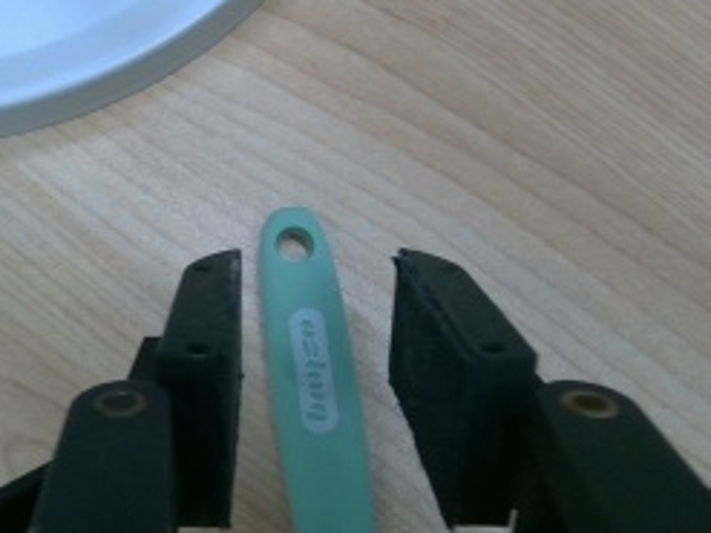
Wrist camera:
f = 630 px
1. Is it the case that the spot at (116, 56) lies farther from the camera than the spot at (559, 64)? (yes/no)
no
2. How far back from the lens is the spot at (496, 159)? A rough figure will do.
approx. 15 cm
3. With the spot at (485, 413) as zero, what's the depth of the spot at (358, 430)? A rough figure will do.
approx. 5 cm
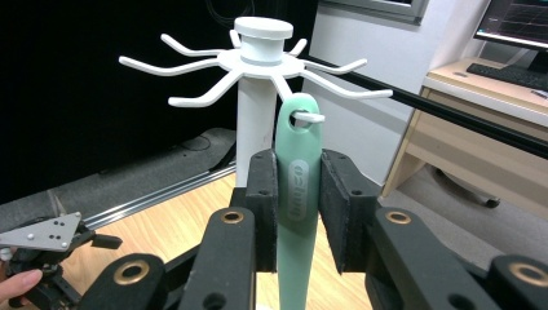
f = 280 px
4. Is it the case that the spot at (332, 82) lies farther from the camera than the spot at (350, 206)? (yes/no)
yes
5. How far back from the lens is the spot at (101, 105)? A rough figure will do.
approx. 127 cm
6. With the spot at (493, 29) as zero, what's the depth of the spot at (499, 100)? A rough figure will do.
approx. -24 cm
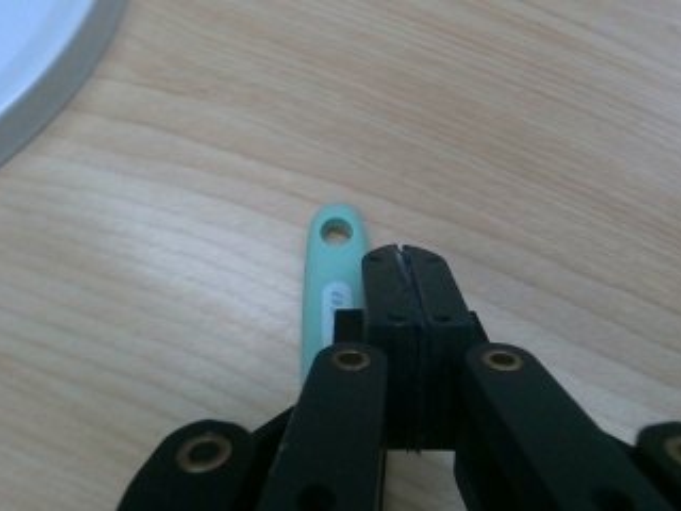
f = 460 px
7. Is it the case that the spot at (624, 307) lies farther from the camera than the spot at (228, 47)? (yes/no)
no
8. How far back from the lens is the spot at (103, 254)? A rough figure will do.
approx. 12 cm
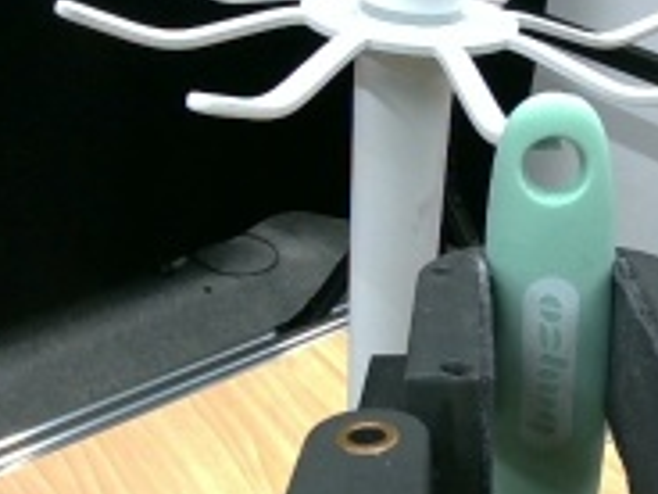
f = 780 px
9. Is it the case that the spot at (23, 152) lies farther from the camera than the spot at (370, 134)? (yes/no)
yes
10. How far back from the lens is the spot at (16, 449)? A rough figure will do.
approx. 145 cm
